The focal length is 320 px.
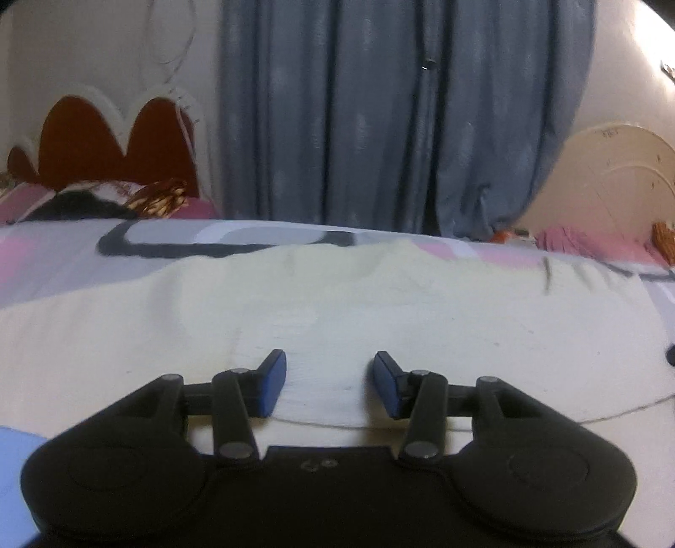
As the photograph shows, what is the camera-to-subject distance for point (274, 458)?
59mm

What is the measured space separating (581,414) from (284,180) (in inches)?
41.10

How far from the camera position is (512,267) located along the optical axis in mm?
244

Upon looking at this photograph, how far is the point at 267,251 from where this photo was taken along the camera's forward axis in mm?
242

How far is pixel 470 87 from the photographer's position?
815mm

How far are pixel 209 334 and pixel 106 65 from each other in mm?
1442

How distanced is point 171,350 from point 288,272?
9.7cm

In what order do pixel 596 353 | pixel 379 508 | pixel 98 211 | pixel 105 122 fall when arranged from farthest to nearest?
pixel 105 122, pixel 98 211, pixel 596 353, pixel 379 508

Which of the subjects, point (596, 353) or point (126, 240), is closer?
point (596, 353)

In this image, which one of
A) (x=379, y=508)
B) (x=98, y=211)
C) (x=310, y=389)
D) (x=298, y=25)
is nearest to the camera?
(x=379, y=508)

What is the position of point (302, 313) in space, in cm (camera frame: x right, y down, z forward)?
(-1.7, 1.5, 18.7)

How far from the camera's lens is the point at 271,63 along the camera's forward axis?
79.6 centimetres

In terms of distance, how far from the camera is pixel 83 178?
39.58 inches

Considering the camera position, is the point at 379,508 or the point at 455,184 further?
the point at 455,184

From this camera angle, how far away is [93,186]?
806 mm

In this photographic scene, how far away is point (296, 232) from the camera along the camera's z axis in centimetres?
26.9

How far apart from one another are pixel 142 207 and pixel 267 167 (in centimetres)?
43.7

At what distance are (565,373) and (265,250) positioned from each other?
236 mm

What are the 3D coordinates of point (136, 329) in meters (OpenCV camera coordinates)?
(-0.122, 0.026, 0.168)

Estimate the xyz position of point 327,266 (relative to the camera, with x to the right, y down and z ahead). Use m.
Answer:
(-0.003, -0.016, 0.227)

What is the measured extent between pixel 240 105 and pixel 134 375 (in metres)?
1.023

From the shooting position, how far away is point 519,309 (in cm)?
19.8

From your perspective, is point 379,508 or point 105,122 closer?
point 379,508
